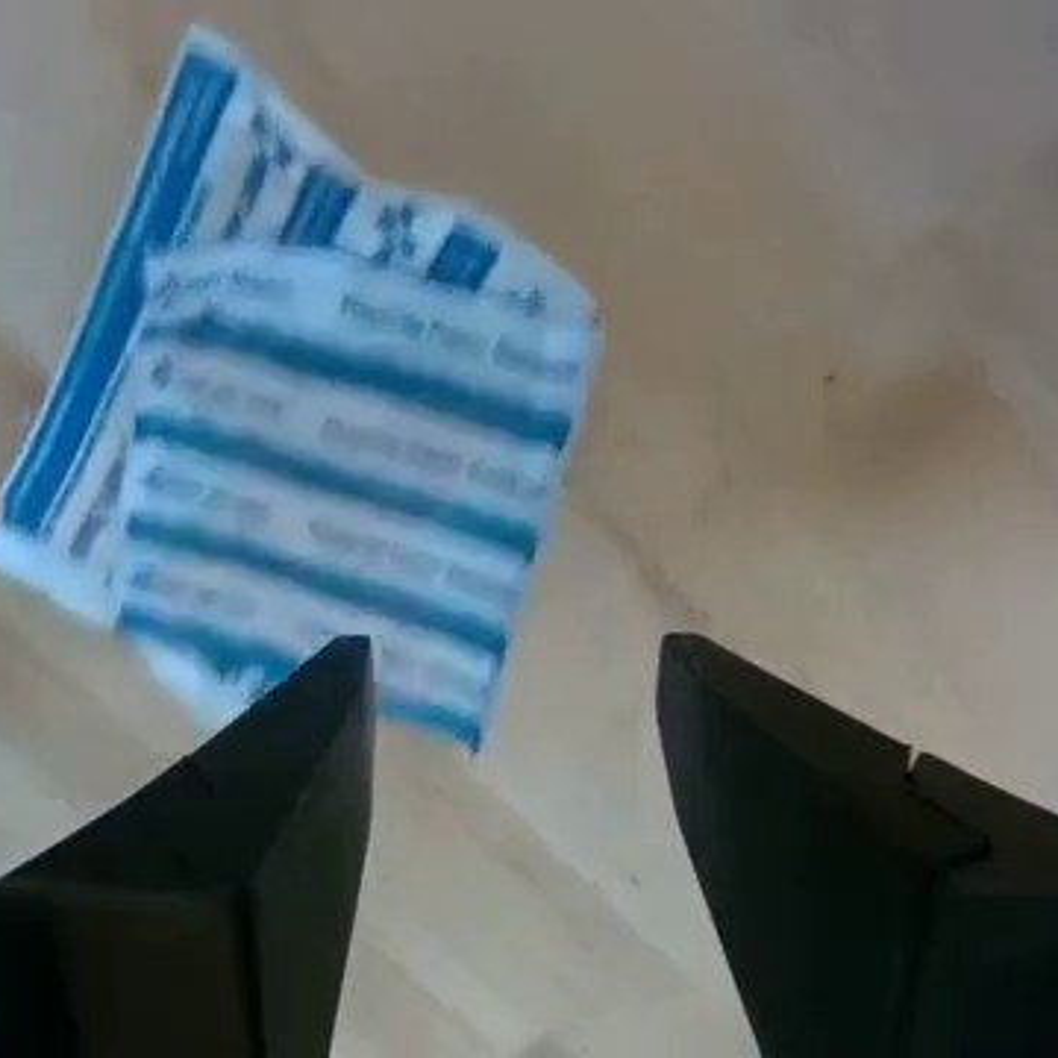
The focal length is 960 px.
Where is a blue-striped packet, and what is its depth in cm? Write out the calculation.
Pixel: (357, 401)
Edges: (130, 451), (535, 553)
Size in the image = sqrt((535 - 130)**2 + (553 - 451)**2) = 418 px
True size ~ 5.6 cm
Depth = focal length * true size / size in the image = 960 * 5.6 / 418 = 12.9 cm
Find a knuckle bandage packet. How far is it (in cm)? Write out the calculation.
Pixel: (280, 489)
Edges: (81, 324), (552, 517)
Size in the image = sqrt((552 - 81)**2 + (517 - 324)**2) = 509 px
True size ~ 6.7 cm
Depth = focal length * true size / size in the image = 960 * 6.7 / 509 = 12.6 cm
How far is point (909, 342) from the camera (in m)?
0.105
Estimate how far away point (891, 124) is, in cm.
9.5
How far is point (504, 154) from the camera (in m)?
0.105
